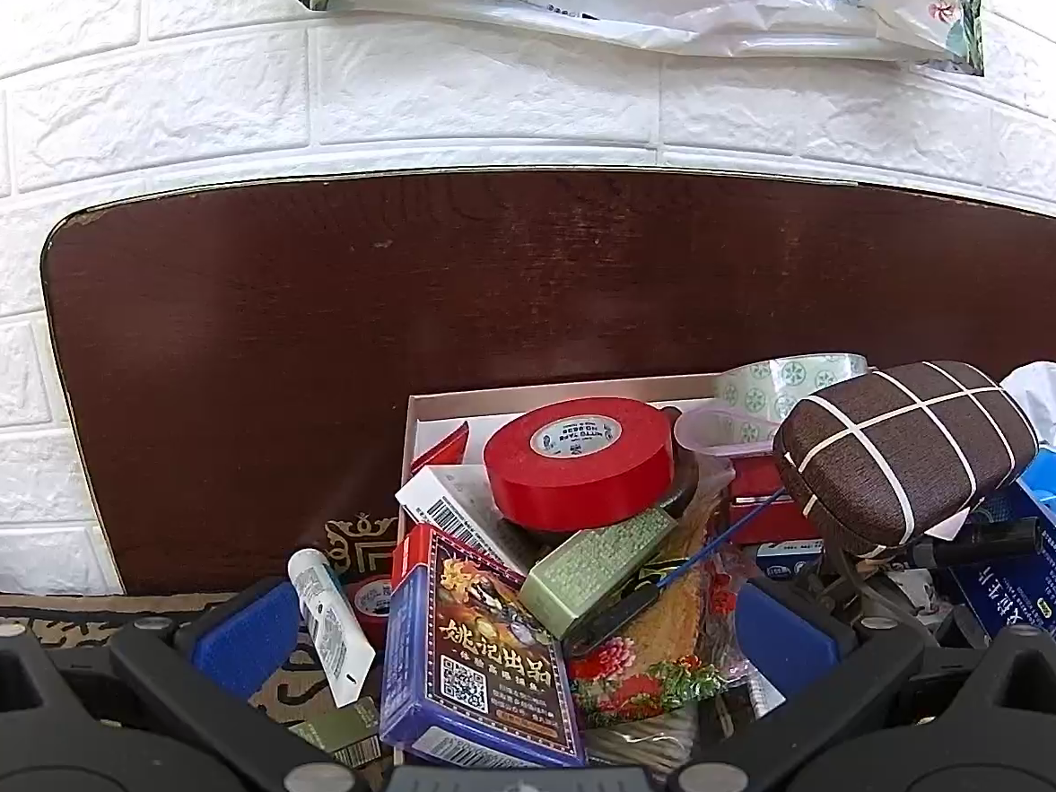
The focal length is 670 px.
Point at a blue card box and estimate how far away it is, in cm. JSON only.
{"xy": [477, 664], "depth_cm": 18.6}
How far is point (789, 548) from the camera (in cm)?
26.0
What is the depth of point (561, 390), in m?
0.376
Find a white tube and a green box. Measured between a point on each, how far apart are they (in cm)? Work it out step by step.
White tube: at (329, 623), depth ≈ 33.0 cm
Green box: at (603, 570), depth ≈ 22.2 cm
Offset in the image plane ≈ 13.8 cm
Depth offset = 33.0 - 22.2 = 10.8 cm
Straight-line distance = sqrt(offset in the image plane^2 + depth offset^2) = sqrt(13.8^2 + 10.8^2) = 17.5 cm
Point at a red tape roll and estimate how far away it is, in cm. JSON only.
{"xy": [576, 462], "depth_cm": 23.6}
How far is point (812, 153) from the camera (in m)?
0.379
